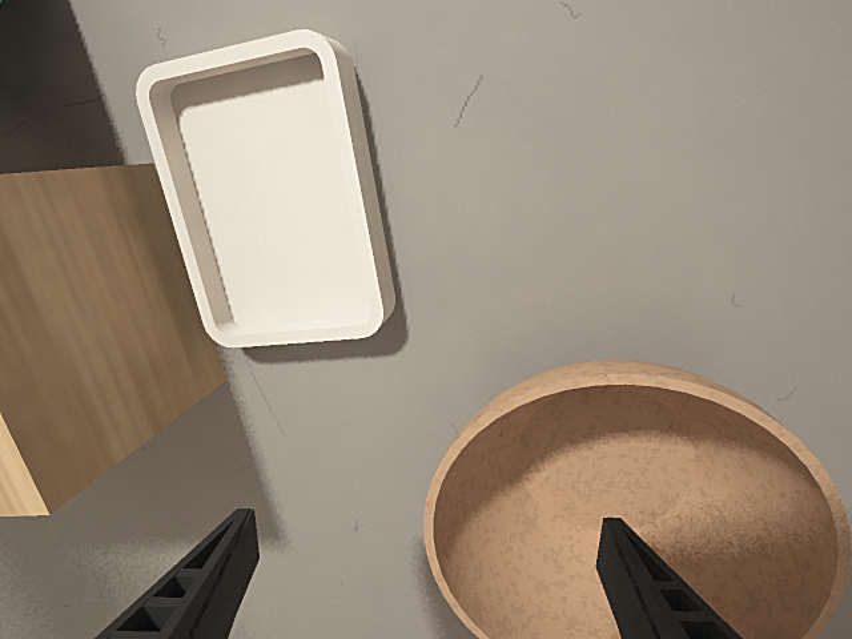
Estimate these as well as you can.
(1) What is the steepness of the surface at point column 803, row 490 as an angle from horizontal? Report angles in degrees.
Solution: 75 degrees.
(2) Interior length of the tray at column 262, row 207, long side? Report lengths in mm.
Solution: 66 mm.
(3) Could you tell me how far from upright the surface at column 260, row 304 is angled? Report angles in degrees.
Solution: 90 degrees.
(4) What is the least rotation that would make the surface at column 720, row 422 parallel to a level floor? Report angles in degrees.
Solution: 56 degrees.
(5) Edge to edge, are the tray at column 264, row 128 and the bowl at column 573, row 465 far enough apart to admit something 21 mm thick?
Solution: Yes.
